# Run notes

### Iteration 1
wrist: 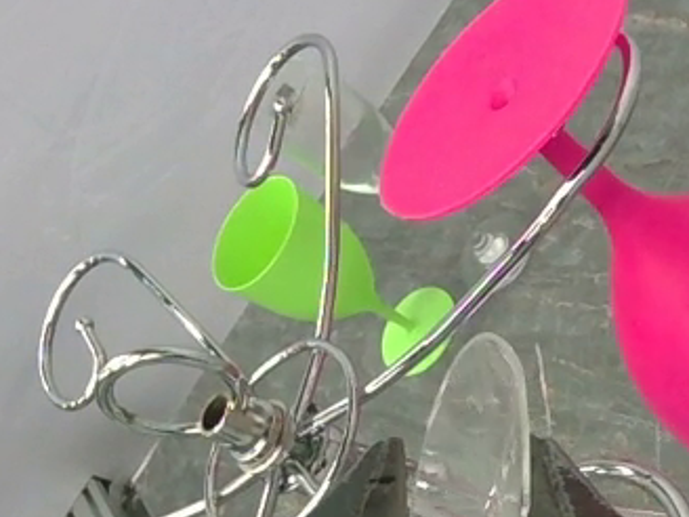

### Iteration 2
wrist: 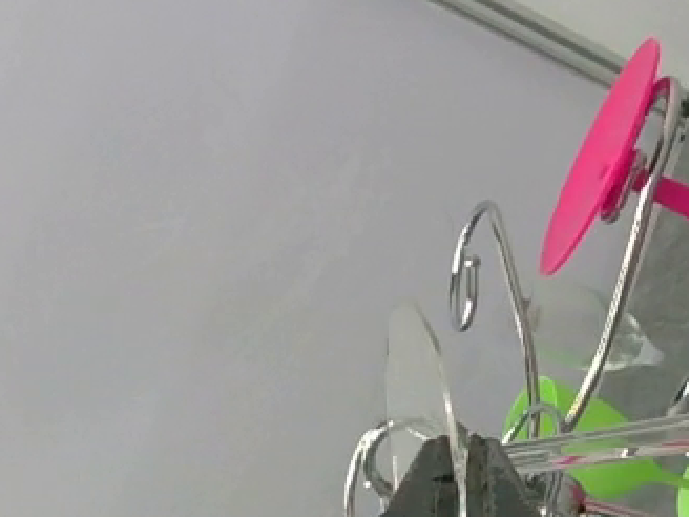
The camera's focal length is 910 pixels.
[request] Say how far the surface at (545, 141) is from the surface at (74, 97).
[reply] Roughly 47.2cm in a straight line.
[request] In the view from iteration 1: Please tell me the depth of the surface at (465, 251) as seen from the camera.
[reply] It's 70.8cm away.
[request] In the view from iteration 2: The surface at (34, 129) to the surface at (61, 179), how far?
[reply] Estimated: 5.0cm.
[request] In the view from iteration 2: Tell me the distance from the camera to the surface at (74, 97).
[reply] About 89.2cm.
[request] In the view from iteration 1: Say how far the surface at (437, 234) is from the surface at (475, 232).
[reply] 4.2cm or so.
